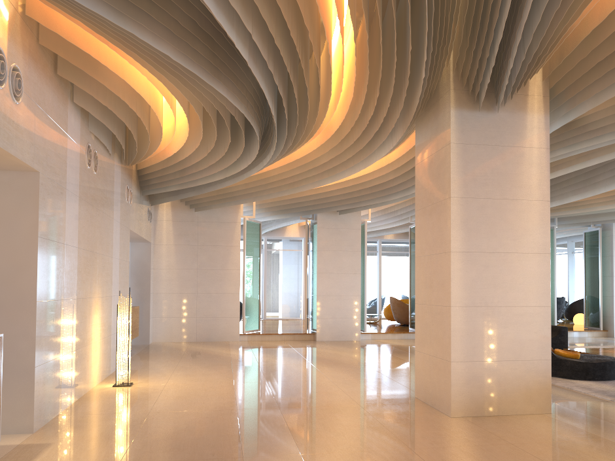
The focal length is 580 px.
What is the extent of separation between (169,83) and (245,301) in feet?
30.7

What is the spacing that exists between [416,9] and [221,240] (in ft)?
33.9

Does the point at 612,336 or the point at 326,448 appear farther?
the point at 612,336

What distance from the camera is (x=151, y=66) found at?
22.8ft

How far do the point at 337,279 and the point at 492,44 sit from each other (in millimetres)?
11141

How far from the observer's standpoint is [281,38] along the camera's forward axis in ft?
18.5

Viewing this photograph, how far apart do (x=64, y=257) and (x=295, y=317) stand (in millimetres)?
16990

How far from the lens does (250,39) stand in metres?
5.58

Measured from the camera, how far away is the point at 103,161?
30.0 ft

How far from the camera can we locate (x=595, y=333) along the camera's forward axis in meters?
17.3

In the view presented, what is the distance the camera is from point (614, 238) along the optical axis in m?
17.4

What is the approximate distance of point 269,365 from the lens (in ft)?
35.3

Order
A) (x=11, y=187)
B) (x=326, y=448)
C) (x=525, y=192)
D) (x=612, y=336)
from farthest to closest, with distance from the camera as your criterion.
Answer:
(x=612, y=336) → (x=525, y=192) → (x=11, y=187) → (x=326, y=448)

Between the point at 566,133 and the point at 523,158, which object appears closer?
the point at 523,158

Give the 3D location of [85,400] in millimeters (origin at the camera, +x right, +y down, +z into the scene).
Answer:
(-2837, 2178, 7443)

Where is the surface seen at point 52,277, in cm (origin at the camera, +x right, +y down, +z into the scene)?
(-277, 52, 643)

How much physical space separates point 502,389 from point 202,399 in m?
3.75

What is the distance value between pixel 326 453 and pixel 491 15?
13.4 ft

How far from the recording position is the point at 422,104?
7.12 m

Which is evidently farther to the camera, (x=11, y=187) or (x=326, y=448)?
(x=11, y=187)

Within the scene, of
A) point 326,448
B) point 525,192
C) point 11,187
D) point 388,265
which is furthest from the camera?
point 388,265

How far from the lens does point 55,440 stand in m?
5.49

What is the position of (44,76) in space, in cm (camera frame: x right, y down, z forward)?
(-268, -156, 620)
